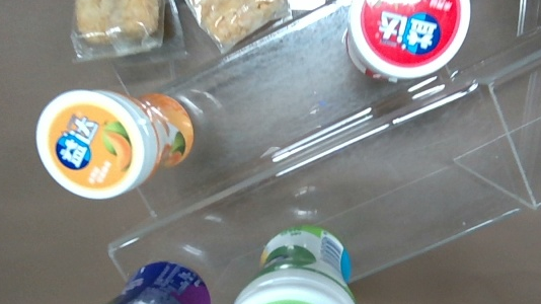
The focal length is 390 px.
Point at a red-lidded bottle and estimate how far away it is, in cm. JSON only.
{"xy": [409, 13], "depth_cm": 17.6}
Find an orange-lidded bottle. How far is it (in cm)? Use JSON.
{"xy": [96, 143], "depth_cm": 19.3}
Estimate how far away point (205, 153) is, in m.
0.362
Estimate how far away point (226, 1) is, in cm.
29.3
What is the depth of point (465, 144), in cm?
21.8
